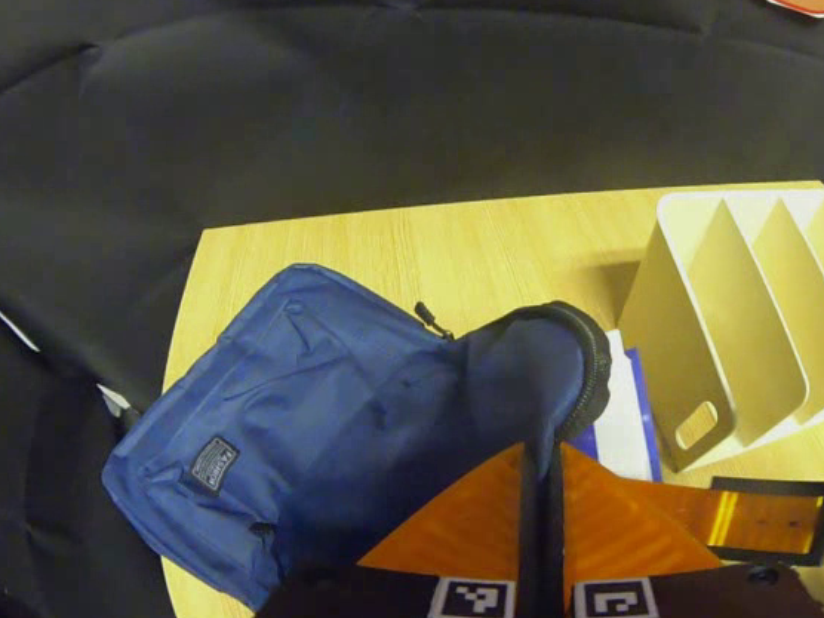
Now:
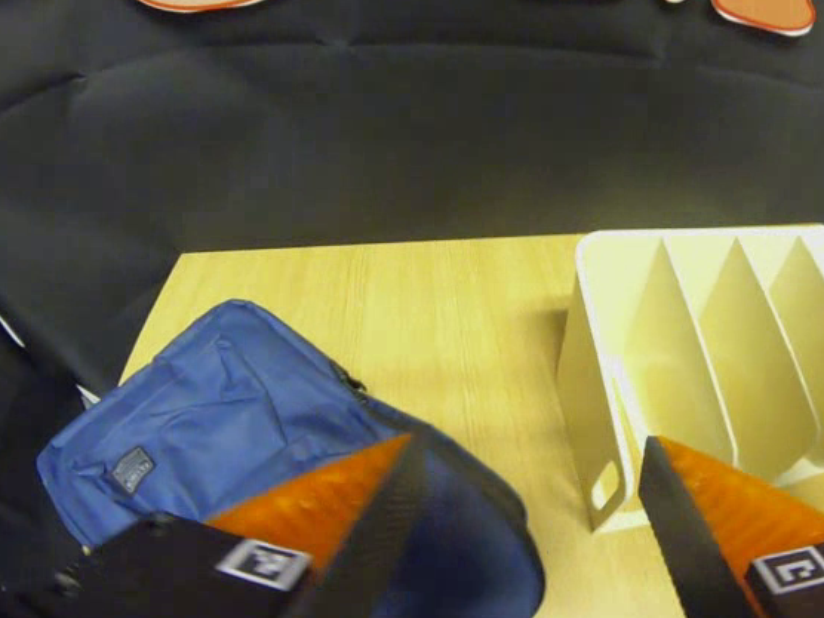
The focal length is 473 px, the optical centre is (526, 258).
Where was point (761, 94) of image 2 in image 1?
[783, 67]
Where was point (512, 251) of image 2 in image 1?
[551, 210]
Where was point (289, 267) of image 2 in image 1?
[328, 234]
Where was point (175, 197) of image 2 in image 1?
[200, 171]
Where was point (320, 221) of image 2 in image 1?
[360, 187]
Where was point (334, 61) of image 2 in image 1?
[395, 24]
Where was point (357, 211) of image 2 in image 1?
[401, 175]
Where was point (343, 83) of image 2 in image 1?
[402, 47]
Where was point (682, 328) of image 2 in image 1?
[746, 279]
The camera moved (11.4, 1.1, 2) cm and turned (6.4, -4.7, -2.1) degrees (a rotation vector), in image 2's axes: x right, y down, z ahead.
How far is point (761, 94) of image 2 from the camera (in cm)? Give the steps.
Match in image 1: (783, 67)
Lens distortion: too large to triangulate
Estimated depth ≈ 52.0 cm
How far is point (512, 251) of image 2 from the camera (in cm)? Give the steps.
Match in image 1: (551, 210)
Lens distortion: small
Corrected for the turn = (551, 210) rotated by (-6.4, 4.7, 2.1) degrees = (591, 265)
Parallax in x = 591 - 512 = 79 px
Pixels from centre = 591 - 526 = 65 px
Depth = (focal length * move right - pixels from centre * move ahead) / parallax = (473 * 11.4 - 65 * 2) / 79 = (5392.2 - 130) / 79 = 5262.2 / 79 = 66.6 cm
